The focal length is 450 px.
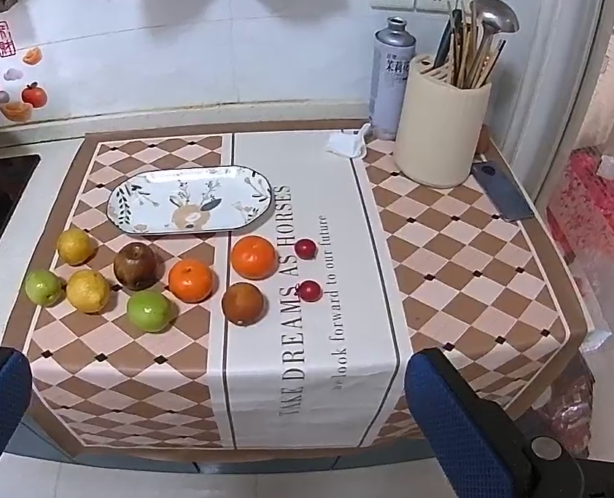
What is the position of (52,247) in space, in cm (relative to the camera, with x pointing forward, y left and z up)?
(66.7, 42.1, -0.2)

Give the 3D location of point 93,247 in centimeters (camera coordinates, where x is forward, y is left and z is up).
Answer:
(67.2, 34.4, 0.0)

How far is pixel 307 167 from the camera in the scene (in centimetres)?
82.9

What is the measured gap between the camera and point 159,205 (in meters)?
0.73

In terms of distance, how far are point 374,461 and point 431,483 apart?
20.0 centimetres

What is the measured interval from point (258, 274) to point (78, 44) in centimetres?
57.9

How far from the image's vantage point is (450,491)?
1.15 metres

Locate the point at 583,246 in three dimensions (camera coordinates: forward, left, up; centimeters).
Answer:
(77.8, -55.8, -0.4)

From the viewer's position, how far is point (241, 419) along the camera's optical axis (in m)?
0.64

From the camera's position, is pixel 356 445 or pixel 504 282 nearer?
pixel 504 282

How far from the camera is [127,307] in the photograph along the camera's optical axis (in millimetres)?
567

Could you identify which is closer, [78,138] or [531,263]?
[531,263]

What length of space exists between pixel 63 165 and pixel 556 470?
94.5 centimetres

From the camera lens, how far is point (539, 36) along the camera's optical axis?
723 millimetres

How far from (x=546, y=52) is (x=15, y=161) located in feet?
3.69

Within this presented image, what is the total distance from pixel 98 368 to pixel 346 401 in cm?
34.7

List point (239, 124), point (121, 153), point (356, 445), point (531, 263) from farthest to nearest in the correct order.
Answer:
point (239, 124), point (121, 153), point (356, 445), point (531, 263)

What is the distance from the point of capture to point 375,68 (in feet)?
2.64

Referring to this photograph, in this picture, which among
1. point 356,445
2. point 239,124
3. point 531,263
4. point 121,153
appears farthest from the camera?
point 239,124

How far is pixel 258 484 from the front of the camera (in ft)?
3.76

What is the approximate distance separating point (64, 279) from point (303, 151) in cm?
49.7

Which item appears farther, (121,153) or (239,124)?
(239,124)

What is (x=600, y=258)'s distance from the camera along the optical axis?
28.73 inches
